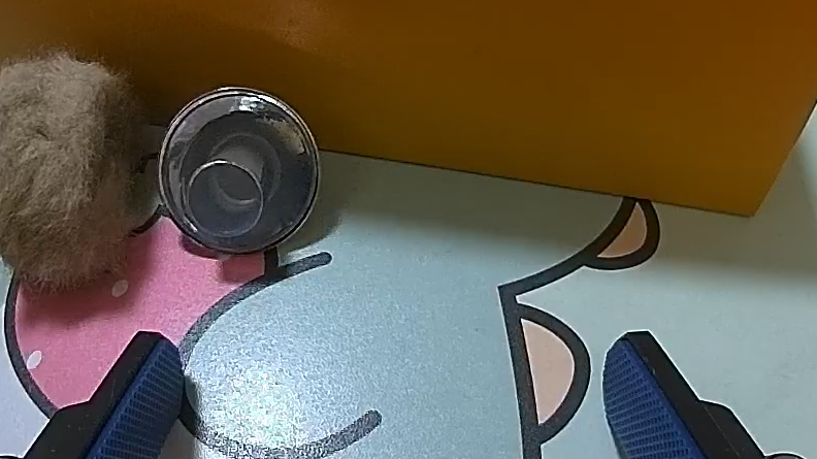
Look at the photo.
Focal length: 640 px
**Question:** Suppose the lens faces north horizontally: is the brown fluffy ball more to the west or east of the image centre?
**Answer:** west

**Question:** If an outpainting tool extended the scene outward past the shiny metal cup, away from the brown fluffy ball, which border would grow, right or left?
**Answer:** right

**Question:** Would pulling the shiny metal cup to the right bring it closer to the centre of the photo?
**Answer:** yes

